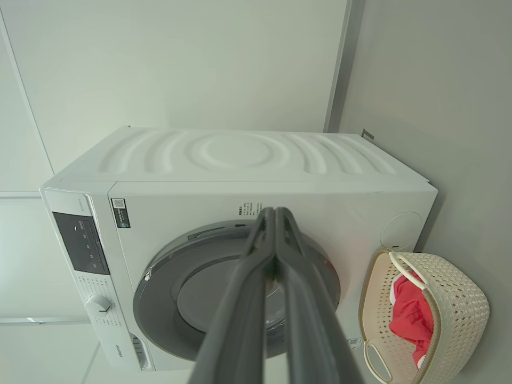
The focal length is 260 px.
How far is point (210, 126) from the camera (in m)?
1.028
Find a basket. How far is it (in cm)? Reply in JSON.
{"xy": [456, 299], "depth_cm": 41.4}
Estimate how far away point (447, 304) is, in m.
0.403
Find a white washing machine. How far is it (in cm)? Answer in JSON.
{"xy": [156, 200], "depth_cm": 48.7}
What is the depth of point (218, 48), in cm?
90.4
